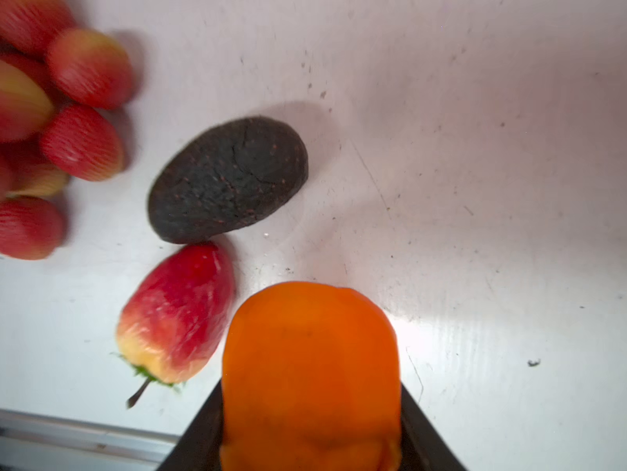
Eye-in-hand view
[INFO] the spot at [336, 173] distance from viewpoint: 164 mm
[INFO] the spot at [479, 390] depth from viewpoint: 168 mm
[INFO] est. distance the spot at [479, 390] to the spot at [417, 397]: 38 mm
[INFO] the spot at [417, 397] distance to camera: 172 mm
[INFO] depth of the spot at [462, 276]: 163 mm
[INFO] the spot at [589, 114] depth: 149 mm
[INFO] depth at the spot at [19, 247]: 156 mm
